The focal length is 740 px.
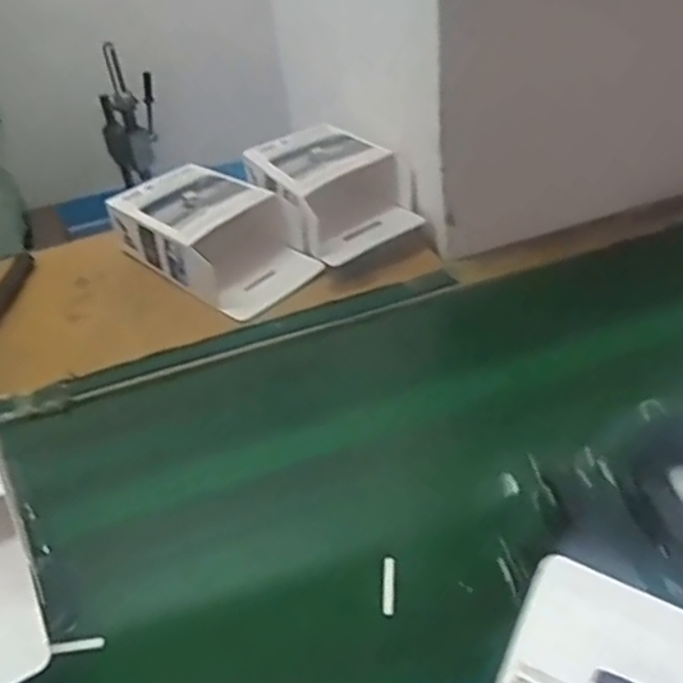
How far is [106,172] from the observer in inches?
107.71

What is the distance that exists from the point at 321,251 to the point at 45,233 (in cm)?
214.1

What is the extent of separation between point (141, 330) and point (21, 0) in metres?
1.950

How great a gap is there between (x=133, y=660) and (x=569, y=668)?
304mm

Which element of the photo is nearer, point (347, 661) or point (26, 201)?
point (347, 661)

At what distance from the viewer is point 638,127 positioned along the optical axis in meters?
1.486

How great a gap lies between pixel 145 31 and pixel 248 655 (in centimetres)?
228.9

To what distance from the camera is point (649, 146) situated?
1.516m

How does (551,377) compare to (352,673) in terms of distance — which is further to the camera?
(551,377)

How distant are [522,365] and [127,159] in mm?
2232

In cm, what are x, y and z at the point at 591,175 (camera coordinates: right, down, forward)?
(54.6, -36.2, 160.4)

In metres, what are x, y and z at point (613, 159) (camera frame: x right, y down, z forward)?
(0.578, -0.388, 1.562)

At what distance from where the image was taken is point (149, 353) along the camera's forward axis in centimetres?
79.4

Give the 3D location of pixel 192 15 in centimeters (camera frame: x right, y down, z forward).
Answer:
(-47.4, -103.4, 232.4)

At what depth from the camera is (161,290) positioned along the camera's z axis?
0.871m

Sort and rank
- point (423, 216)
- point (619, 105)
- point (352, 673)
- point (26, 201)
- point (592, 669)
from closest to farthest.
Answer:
point (592, 669) < point (352, 673) < point (423, 216) < point (619, 105) < point (26, 201)

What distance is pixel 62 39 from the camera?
2389 millimetres

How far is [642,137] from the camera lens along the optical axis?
1.506 meters

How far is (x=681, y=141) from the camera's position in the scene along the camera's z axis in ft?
4.907

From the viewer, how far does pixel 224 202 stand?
0.877m

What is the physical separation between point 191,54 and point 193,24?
0.326 ft

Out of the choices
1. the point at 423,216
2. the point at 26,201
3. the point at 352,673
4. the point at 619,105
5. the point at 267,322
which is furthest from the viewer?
the point at 26,201

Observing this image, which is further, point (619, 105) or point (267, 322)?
point (619, 105)
